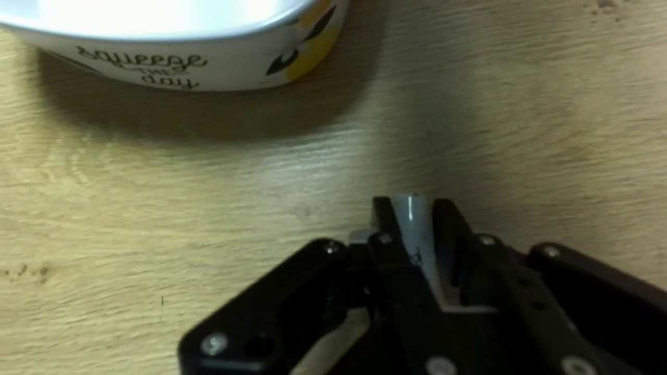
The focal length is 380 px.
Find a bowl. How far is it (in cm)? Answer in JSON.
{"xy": [234, 78], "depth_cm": 16.9}
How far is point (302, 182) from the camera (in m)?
0.184
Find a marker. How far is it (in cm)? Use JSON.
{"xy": [415, 223], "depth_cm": 16.2}
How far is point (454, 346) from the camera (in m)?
0.074
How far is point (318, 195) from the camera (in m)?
0.183
